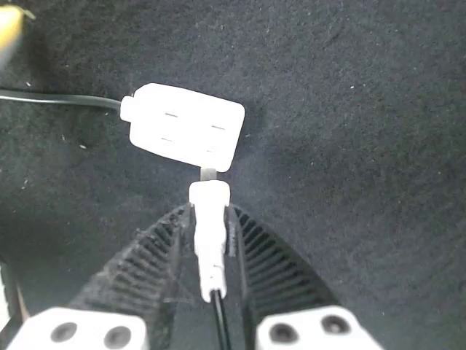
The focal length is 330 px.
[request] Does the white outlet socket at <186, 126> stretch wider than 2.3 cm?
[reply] Yes.
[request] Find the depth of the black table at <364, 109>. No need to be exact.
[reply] 16 cm.
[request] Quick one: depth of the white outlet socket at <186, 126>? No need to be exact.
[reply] 15 cm.
